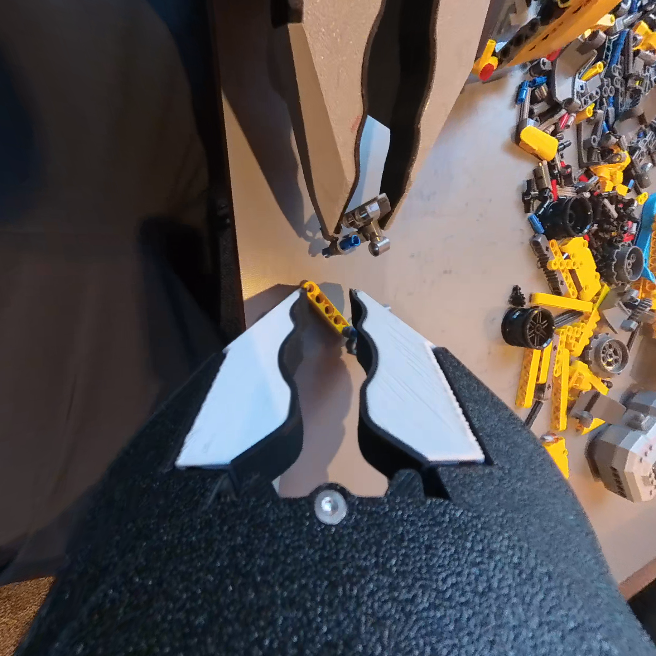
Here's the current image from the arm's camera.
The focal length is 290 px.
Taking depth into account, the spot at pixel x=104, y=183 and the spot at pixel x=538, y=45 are 281 mm apart.
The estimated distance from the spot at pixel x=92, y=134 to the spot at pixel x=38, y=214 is 62 mm.
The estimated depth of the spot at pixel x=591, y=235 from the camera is 241 mm.
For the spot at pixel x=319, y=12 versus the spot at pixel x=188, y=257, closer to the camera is the spot at pixel x=319, y=12.
